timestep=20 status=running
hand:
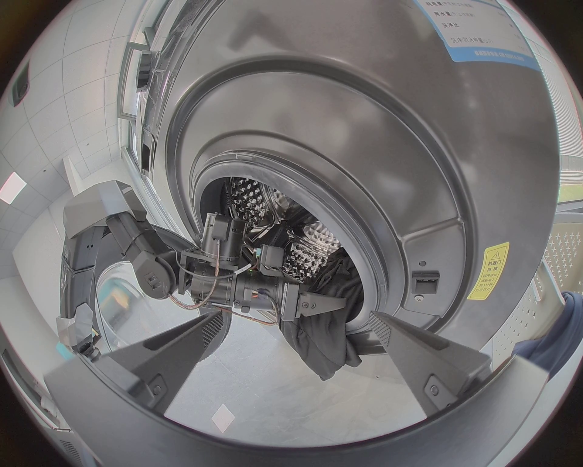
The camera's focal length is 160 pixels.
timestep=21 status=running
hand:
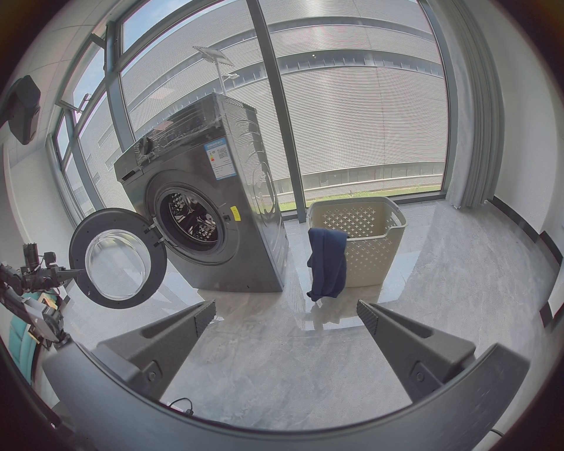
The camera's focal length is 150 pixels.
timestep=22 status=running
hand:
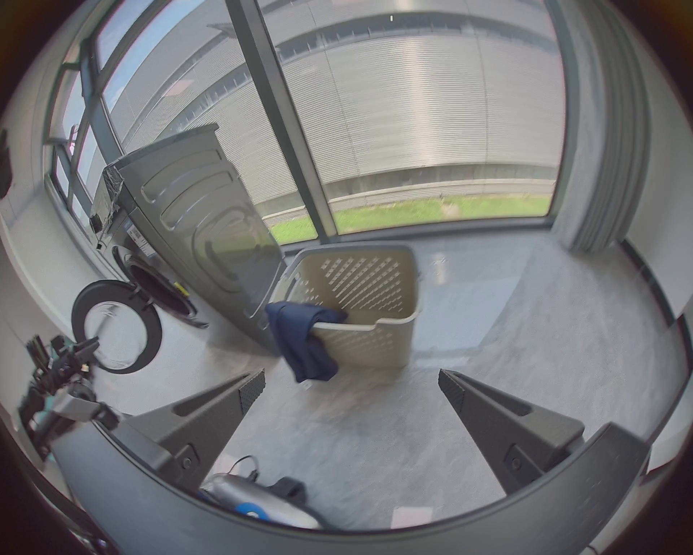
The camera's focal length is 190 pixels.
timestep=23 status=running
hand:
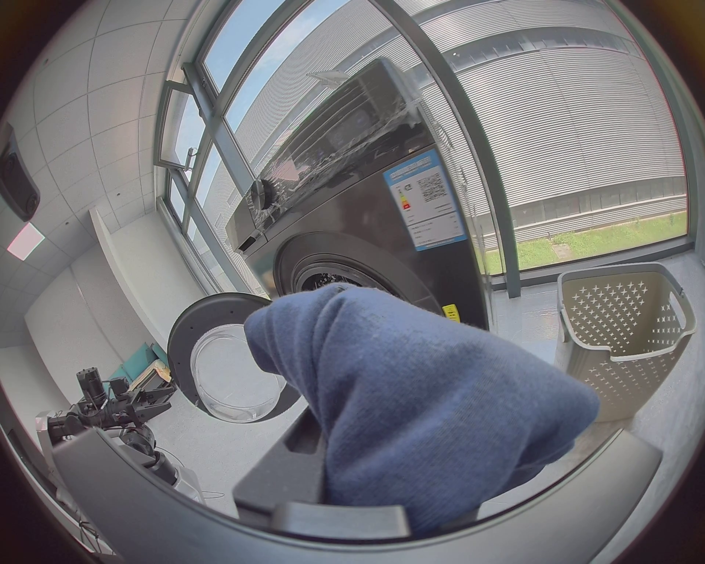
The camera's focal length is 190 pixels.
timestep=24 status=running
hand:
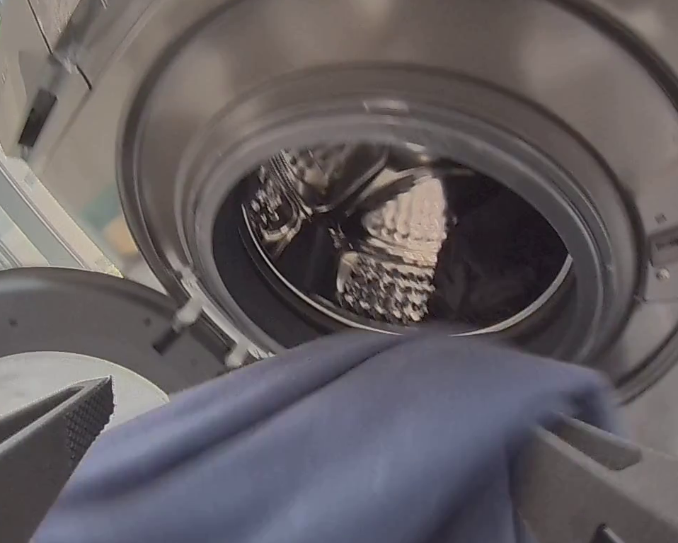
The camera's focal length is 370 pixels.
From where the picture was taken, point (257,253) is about 39 cm away.
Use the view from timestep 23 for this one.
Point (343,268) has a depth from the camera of 34 cm.
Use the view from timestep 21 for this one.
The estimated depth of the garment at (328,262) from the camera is 50 cm.
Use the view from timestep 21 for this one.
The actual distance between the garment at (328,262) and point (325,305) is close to 27 cm.
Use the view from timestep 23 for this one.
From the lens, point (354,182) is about 23 cm away.
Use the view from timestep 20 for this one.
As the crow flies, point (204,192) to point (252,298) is 15 cm.
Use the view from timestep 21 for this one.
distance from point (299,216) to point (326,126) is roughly 70 cm
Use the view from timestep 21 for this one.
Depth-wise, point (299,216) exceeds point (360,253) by 68 cm.
